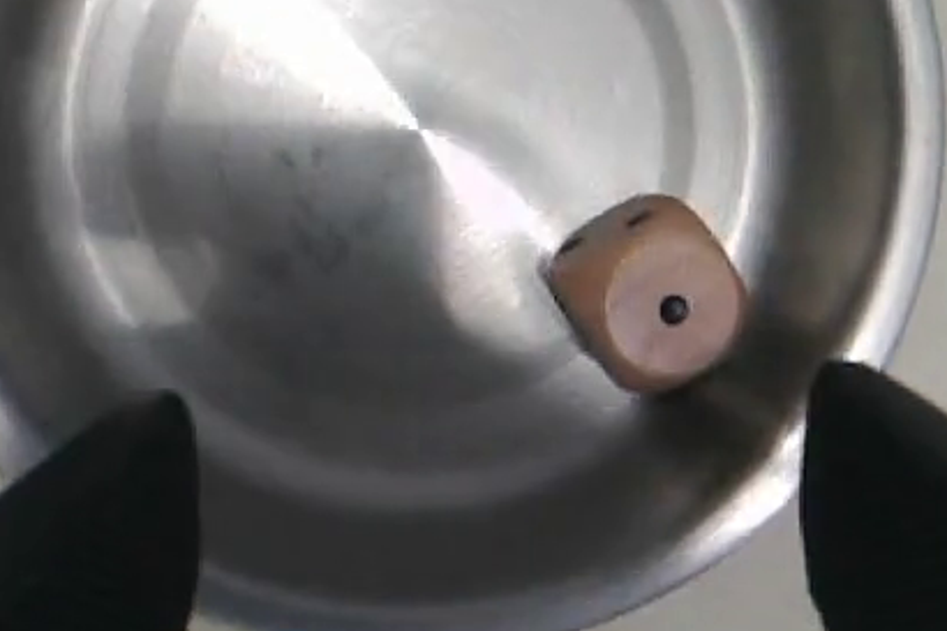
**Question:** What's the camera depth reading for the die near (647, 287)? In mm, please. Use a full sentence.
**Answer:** The die near (647, 287) appears at a camera distance of 210 mm.

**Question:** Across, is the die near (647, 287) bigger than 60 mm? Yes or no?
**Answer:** no

